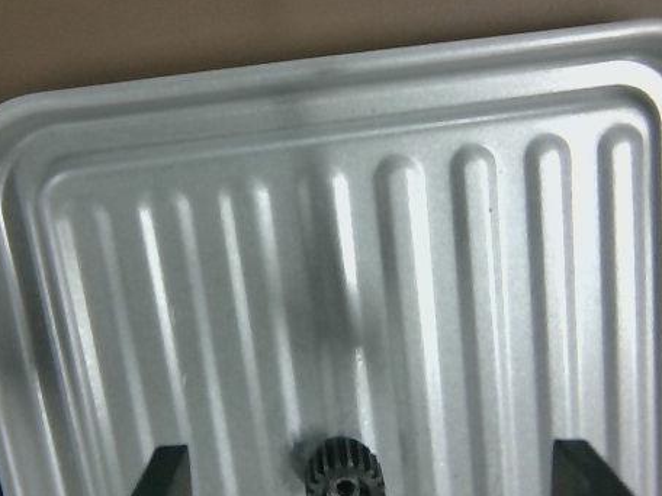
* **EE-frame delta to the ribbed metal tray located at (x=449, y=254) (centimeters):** 2.4 to the right, 4.6 up and 2.9 forward
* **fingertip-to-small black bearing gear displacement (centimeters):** 0.4 to the left, 1.9 down and 2.5 forward
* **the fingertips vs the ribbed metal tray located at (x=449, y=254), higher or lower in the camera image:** lower
